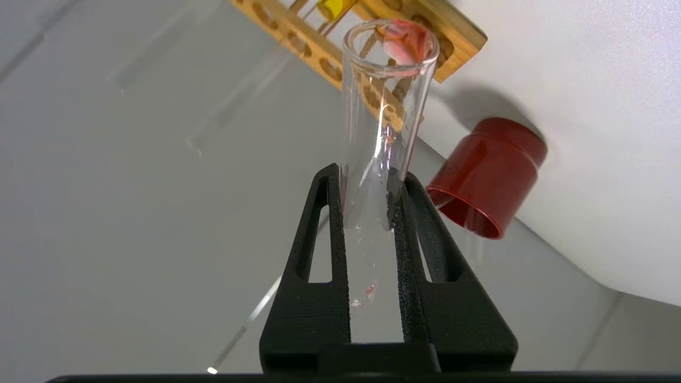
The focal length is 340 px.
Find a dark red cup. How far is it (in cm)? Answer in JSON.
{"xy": [481, 185], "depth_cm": 28.9}
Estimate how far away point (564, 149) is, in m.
0.295
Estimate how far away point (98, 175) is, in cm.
41.2
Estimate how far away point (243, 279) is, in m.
0.436
